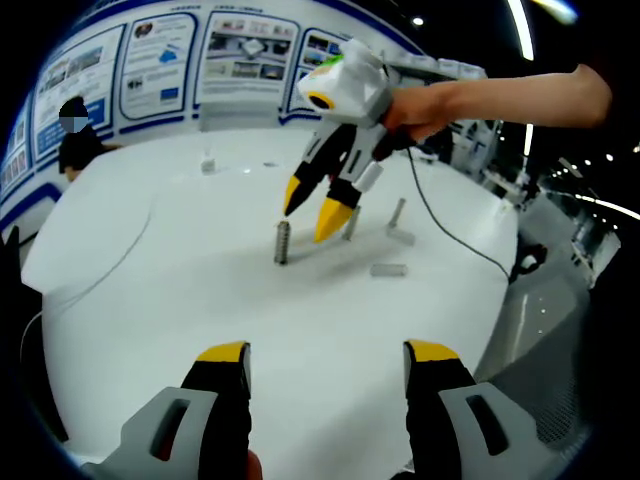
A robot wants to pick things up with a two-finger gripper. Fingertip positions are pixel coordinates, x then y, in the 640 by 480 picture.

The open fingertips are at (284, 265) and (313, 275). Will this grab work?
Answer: No

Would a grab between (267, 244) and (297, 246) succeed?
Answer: Yes

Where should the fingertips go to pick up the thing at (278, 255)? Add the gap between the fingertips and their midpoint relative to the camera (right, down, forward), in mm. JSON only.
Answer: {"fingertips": [[269, 241], [295, 249]], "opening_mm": 32, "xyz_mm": [-48, 1, 244]}

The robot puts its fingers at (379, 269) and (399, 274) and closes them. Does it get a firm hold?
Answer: No

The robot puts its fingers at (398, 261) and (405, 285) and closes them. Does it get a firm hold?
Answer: Yes

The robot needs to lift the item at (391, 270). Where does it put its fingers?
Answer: [[392, 259], [396, 287]]

